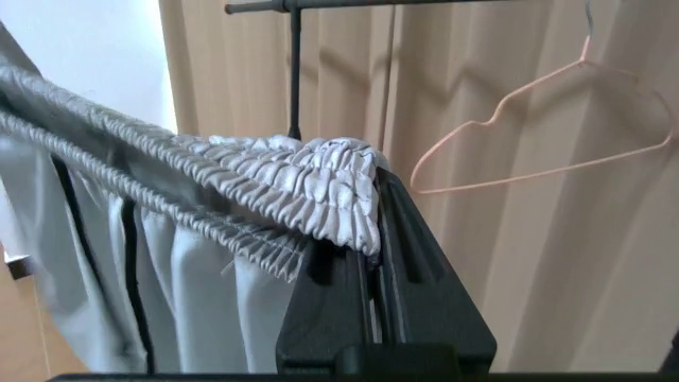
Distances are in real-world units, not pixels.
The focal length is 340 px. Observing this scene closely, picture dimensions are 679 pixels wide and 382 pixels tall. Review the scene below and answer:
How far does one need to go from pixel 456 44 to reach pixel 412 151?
0.810ft

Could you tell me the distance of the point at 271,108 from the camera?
1.135 meters

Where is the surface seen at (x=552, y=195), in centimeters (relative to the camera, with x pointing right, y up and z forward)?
(35.8, -1.0, 57.7)

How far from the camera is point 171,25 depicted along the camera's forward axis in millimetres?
1412

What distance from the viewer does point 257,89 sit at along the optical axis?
1165 mm

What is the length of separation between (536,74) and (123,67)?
177.0 centimetres

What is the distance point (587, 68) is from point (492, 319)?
20.48 inches

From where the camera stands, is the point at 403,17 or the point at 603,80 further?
the point at 403,17

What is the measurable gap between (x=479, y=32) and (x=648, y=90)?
0.867 ft

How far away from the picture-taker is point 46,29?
1.395 meters

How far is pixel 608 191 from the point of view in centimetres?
54.3

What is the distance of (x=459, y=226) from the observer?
732 mm

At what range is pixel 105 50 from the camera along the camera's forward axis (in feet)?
5.084

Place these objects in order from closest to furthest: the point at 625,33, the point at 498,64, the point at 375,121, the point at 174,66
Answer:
the point at 625,33, the point at 498,64, the point at 375,121, the point at 174,66

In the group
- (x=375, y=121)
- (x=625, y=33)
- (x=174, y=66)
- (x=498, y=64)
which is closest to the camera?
(x=625, y=33)

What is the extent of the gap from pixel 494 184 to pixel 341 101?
1.452 ft

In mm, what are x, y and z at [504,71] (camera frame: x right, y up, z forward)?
(290, 209, 603)

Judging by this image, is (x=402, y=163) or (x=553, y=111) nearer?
(x=553, y=111)

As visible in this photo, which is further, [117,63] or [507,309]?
[117,63]

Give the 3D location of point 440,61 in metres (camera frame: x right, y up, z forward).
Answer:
(0.201, 0.258, 0.684)

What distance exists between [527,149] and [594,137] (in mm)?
100

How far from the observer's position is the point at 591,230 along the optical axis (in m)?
0.575

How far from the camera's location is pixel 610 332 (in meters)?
0.596
